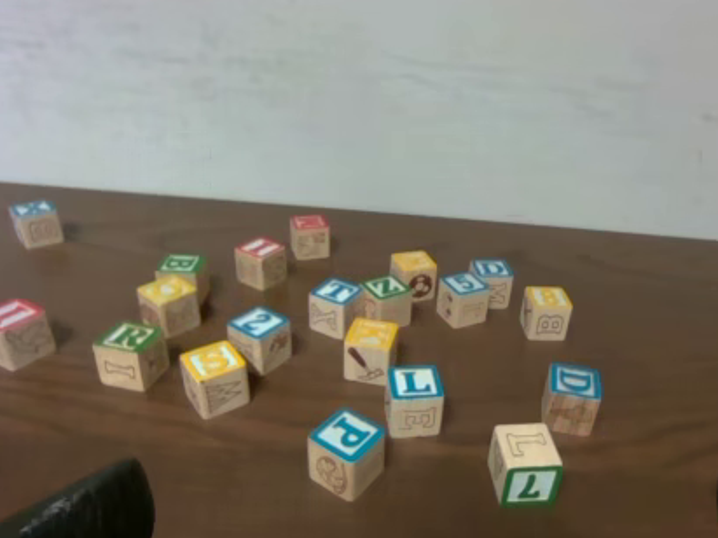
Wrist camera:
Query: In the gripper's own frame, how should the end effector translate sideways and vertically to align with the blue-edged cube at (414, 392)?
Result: Left: 0.011 metres; down: 0.108 metres.
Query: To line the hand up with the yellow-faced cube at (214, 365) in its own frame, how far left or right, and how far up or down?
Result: Left: 0.128 metres; down: 0.099 metres.
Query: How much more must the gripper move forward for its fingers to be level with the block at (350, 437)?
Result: Approximately 0.160 metres.
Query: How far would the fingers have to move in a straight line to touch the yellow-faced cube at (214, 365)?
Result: Approximately 0.267 metres.
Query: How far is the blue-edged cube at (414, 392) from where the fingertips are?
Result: Approximately 0.227 metres.
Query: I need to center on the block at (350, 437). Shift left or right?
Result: Left.
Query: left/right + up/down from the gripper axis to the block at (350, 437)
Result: Left: 0.042 metres; down: 0.109 metres.
